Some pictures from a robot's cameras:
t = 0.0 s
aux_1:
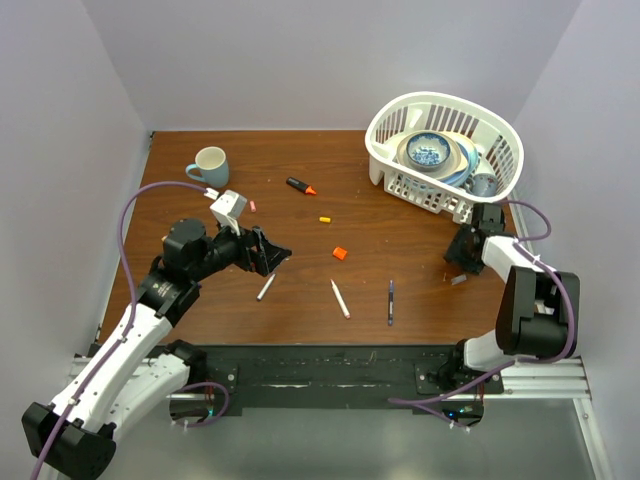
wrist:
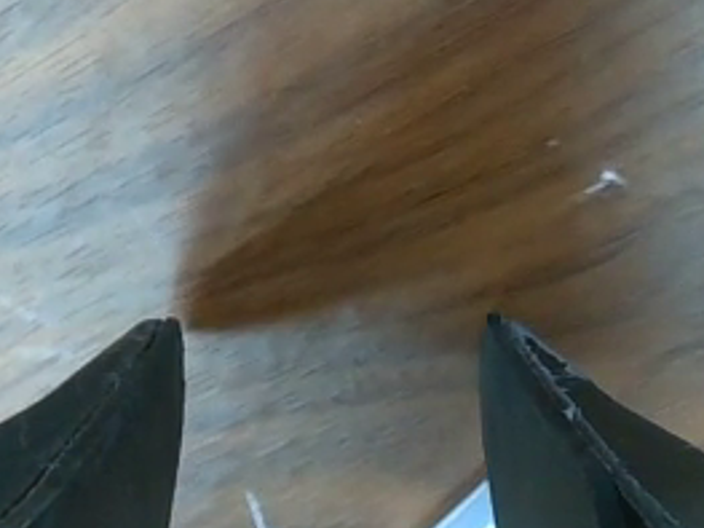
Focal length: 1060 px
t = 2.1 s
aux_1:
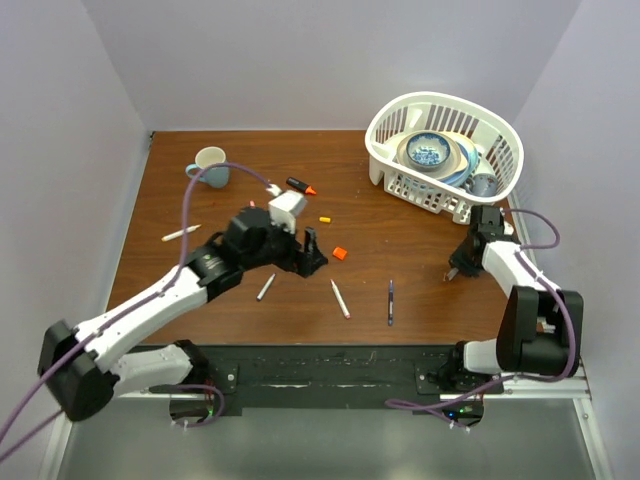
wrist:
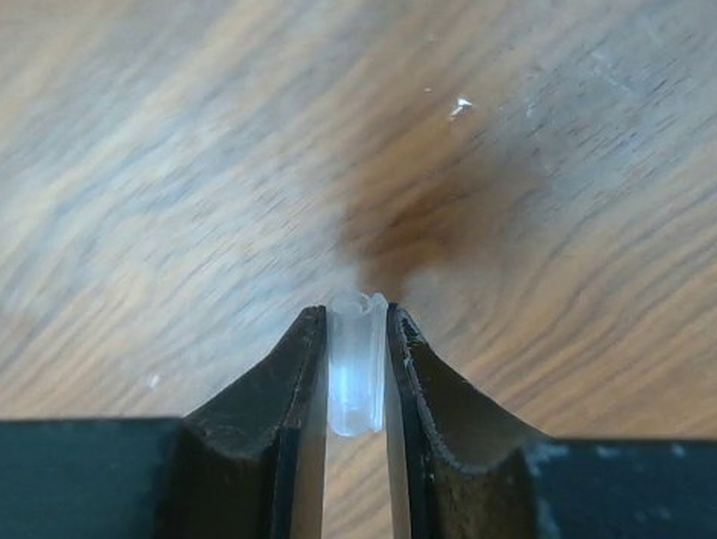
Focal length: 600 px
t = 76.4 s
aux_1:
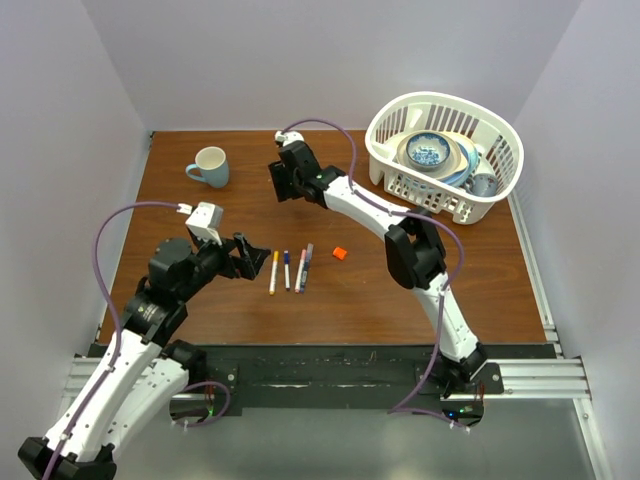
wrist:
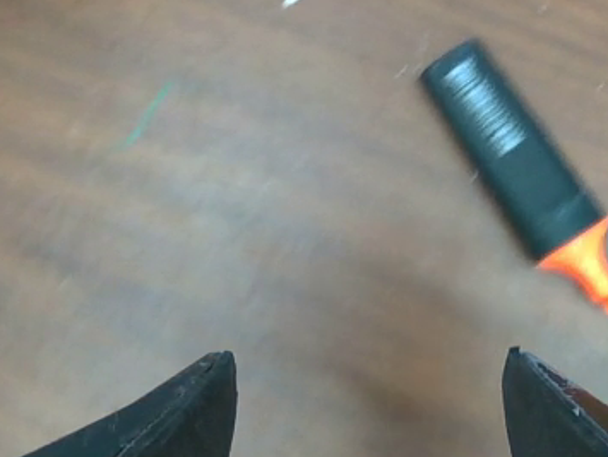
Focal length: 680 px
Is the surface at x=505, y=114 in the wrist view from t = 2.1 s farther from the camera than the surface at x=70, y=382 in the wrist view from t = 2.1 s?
no

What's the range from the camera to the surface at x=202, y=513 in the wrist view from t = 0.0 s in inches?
6.8 inches

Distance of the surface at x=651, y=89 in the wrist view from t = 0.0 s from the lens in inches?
5.4 inches

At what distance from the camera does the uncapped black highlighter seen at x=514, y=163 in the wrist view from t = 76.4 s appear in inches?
8.3 inches

